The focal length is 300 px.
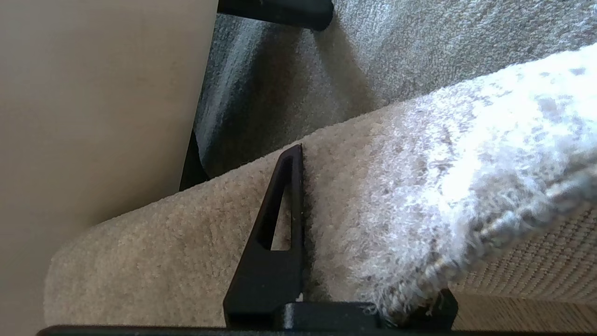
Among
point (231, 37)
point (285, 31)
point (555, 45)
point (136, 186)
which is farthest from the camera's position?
point (231, 37)

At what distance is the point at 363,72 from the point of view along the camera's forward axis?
29.5 centimetres

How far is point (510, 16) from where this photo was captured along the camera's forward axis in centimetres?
20.8

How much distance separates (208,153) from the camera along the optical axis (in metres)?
0.49

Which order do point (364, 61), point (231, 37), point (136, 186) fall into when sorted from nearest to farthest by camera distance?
1. point (136, 186)
2. point (364, 61)
3. point (231, 37)

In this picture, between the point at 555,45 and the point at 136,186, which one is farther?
the point at 136,186

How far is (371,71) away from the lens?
289mm

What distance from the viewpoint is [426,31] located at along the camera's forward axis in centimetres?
24.9

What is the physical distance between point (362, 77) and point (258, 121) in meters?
0.16

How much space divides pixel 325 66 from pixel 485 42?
155 mm

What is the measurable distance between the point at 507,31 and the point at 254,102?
0.29 meters

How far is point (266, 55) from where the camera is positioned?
1.287 ft

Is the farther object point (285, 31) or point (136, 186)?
point (285, 31)

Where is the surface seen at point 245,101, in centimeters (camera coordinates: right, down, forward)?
(-8.0, -9.5, 42.1)

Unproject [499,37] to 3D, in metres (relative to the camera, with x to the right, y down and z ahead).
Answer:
(0.142, -0.095, 0.213)

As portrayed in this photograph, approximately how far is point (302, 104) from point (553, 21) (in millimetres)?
226

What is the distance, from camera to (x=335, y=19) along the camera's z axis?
0.31 m

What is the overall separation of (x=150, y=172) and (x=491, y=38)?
27.9 centimetres

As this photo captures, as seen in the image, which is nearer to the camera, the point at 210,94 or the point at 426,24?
the point at 426,24

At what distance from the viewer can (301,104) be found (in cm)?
35.1

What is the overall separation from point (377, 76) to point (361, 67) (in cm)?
2.1

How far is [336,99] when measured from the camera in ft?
1.04

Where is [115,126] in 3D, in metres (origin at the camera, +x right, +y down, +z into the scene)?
(-0.125, -0.029, 0.199)
